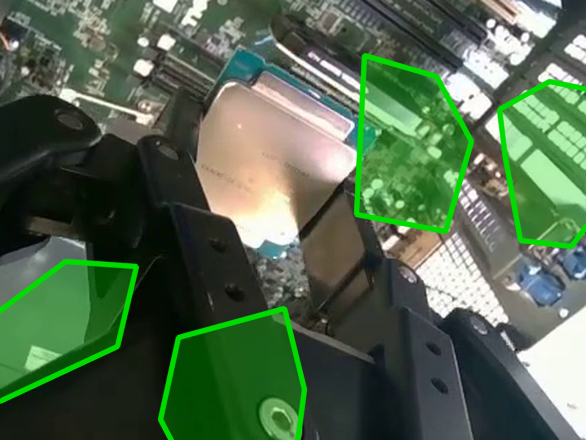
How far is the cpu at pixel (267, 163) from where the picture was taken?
13.9cm
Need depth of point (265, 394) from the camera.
6.6cm
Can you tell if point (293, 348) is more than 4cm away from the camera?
yep
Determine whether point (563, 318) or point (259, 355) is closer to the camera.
point (259, 355)
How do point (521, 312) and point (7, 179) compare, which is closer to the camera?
point (7, 179)
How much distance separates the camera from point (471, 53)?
33.3cm
